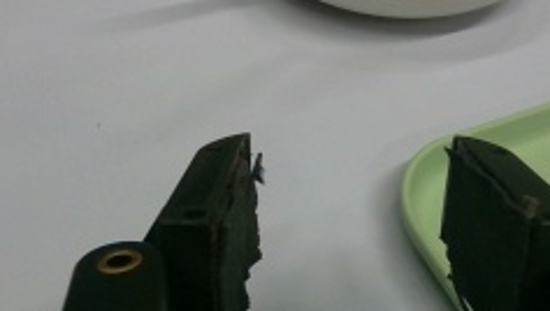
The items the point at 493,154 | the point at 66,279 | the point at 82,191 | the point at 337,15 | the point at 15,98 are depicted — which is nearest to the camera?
the point at 493,154

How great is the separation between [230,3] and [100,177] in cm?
13.7

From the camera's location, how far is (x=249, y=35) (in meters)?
0.27

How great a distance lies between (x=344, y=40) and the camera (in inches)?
10.53

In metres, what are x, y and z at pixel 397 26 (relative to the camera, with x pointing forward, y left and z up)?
(0.276, -0.068, 0.071)

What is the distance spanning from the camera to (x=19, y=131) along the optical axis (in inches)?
8.90

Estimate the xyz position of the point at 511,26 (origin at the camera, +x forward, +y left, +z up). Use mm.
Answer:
(276, -133, 73)

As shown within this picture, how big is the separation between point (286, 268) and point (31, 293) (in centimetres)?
8.6

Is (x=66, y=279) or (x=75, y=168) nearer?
(x=66, y=279)

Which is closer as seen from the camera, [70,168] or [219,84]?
[70,168]

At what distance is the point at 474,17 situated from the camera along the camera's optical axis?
0.925 ft

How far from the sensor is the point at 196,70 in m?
0.25

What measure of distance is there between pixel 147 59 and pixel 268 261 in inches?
5.24

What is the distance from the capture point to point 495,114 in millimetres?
228

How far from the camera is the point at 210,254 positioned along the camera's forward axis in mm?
76

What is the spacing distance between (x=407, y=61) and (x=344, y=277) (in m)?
0.13

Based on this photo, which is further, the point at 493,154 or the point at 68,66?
the point at 68,66

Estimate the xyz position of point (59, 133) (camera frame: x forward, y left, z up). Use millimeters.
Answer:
(225, 94, 10)

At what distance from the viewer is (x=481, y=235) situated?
88mm

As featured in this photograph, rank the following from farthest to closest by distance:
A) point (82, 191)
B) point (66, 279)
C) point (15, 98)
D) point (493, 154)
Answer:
1. point (15, 98)
2. point (82, 191)
3. point (66, 279)
4. point (493, 154)

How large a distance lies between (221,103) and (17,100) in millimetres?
95

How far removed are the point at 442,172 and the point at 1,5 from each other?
10.21 inches

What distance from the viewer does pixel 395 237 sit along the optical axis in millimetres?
184
